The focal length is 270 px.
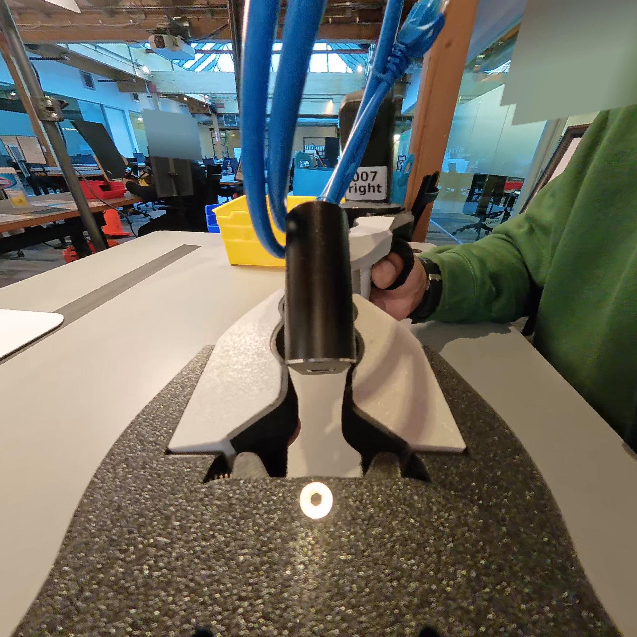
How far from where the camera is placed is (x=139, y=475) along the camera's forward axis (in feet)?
0.186

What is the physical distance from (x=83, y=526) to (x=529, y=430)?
27.7 cm

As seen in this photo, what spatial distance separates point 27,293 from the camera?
0.404 metres

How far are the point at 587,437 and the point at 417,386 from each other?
239 mm

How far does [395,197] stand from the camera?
3.305 ft

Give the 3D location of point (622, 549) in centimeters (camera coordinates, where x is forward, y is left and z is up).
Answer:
(15.1, -17.1, -13.0)

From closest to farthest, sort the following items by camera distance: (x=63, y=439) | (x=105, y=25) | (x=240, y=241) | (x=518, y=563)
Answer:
(x=518, y=563) < (x=63, y=439) < (x=240, y=241) < (x=105, y=25)

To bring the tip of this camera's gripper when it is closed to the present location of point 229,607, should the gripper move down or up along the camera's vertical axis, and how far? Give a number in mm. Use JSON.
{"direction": "down", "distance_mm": 51}

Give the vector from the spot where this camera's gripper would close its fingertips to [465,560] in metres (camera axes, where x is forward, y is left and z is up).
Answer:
(-0.101, -0.024, -0.049)

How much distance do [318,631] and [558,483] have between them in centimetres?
22.8

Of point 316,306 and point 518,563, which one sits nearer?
point 518,563

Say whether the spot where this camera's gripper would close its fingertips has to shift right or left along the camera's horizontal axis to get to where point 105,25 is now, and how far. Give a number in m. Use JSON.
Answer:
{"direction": "left", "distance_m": 3.555}

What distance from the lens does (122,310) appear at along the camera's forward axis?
36.4 cm

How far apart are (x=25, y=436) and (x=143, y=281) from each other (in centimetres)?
30.0

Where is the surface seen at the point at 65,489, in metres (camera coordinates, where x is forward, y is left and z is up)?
(0.171, 0.161, -0.109)

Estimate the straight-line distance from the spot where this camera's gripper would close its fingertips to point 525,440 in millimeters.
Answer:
203

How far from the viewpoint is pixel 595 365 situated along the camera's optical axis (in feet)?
0.777

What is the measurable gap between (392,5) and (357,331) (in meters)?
0.141

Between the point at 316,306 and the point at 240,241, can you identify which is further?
the point at 240,241

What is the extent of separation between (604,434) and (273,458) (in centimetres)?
26.3

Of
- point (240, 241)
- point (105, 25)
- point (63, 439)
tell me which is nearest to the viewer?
point (63, 439)

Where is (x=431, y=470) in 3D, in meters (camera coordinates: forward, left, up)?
(0.058, -0.025, -0.033)

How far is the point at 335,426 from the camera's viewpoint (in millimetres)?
215

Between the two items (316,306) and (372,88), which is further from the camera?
(372,88)

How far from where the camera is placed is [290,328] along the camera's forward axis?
0.079 metres

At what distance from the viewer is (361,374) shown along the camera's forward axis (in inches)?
3.22

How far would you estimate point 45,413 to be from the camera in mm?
220
